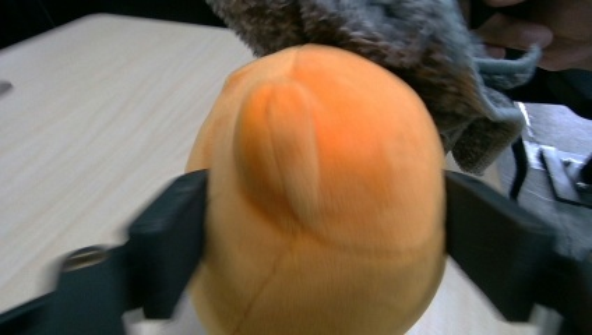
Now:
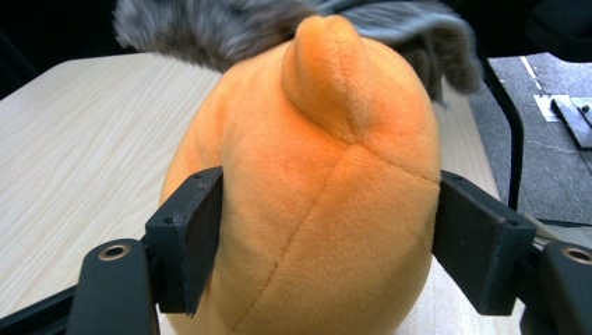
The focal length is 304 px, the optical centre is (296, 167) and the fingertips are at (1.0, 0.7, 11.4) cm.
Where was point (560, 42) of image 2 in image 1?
[579, 99]
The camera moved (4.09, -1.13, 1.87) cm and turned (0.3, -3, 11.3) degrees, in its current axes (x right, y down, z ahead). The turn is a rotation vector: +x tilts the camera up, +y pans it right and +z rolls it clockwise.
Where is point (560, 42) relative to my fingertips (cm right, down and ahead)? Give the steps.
In image 1: (579, 99)
Lens distortion: small
Corrected for the turn = (579, 99) rotated by (-0.3, 3, -11.3) degrees = (590, 39)
Shift in x = 590 - 560 = 30 px
Pixels from centre = 590 - 296 = 294 px
Depth = (focal length * move right - pixels from centre * move ahead) / shift = (304 * 4.09 - 294 * 1.87) / 30 = (1243.36 - 549.78) / 30 = 693.58 / 30 = 23.1 cm
Right of the camera: about 20.3 cm
Down from the camera: about -9.6 cm
From the fingertips = (right, down, depth) - fingertips = (20.3, -9.6, 23.1) - (1.0, 0.7, 11.4) = (19.3, -10.3, 11.7) cm
Between the fingers? no
